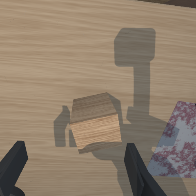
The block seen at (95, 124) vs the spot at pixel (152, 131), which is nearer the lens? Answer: The block seen at (95, 124).
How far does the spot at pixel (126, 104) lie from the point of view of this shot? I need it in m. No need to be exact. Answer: ~0.25 m.
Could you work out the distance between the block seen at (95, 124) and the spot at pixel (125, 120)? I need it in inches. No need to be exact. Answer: ~4 in.
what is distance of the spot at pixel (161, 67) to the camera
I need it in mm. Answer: ~230 mm.
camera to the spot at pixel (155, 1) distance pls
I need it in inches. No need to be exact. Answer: ~35 in.
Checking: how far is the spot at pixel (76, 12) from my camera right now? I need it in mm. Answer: ~185 mm.
